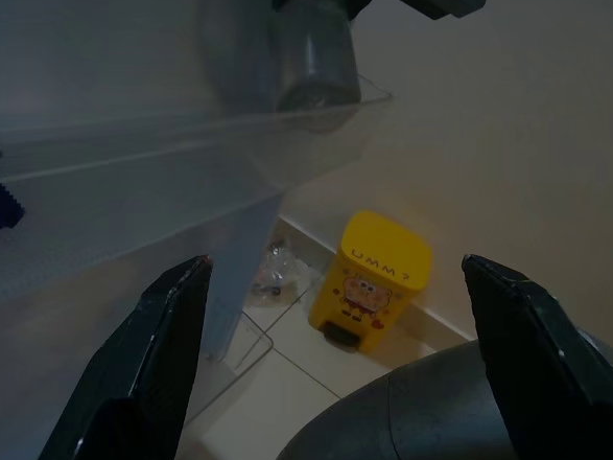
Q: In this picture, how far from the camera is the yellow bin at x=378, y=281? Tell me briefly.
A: Somewhere near 0.961 m.
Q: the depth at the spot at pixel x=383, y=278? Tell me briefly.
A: Approximately 0.951 m.
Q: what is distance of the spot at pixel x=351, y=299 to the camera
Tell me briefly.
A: Roughly 1.019 m.
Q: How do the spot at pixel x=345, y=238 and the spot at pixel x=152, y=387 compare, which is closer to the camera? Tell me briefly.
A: The closer one is the spot at pixel x=152, y=387.
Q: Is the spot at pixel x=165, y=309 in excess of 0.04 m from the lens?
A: Yes.
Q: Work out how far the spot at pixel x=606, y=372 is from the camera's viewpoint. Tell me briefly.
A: The depth is 0.068 m.
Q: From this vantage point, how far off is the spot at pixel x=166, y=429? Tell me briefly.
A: 0.078 m.
